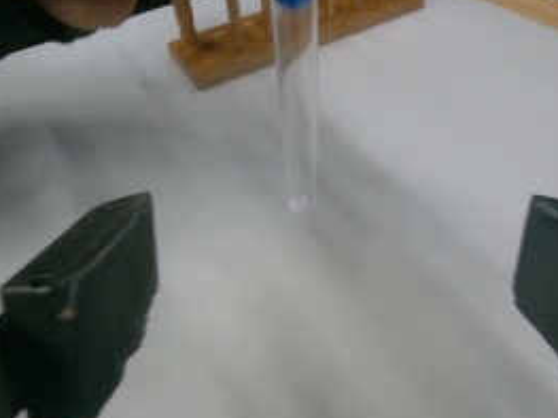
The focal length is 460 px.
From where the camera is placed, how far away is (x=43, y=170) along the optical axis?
32.9 centimetres

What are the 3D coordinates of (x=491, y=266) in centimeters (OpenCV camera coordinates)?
(11.2, 3.0, 24.1)

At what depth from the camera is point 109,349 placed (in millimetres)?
79

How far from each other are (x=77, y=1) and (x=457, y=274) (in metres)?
0.220

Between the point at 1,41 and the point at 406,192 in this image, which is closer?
the point at 1,41

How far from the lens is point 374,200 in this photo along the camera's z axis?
0.280 m

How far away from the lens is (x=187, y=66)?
382 millimetres

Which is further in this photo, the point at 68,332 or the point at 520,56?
the point at 520,56

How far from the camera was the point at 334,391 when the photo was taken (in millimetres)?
206

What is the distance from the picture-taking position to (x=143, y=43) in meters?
0.444

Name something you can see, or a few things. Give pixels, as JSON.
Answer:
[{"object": "tube", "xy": [302, 113]}]

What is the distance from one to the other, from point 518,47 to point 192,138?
0.929 ft

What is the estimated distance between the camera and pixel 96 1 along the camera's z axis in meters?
0.191

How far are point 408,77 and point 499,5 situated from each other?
0.201m

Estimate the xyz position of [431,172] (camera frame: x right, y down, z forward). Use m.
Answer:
(0.098, -0.023, 0.291)

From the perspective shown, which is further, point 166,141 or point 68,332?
point 166,141

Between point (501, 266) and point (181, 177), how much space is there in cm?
20.2

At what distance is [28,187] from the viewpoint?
0.319 m
